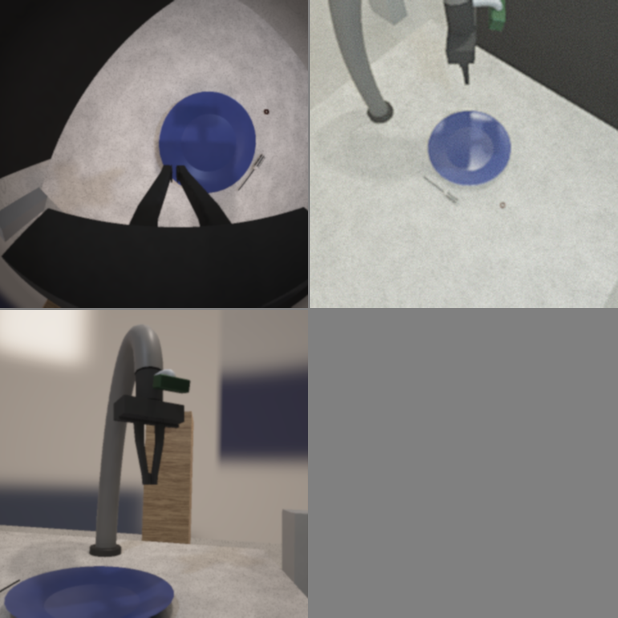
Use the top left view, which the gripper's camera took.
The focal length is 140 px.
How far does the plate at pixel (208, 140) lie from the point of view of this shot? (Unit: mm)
349 millimetres
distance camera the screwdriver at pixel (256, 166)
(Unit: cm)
33.8 centimetres
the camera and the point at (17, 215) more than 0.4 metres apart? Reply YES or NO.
YES
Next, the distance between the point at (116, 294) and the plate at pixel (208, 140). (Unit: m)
0.367 metres
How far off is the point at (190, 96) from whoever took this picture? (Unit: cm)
31.5 centimetres
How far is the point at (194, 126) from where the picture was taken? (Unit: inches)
13.6 inches
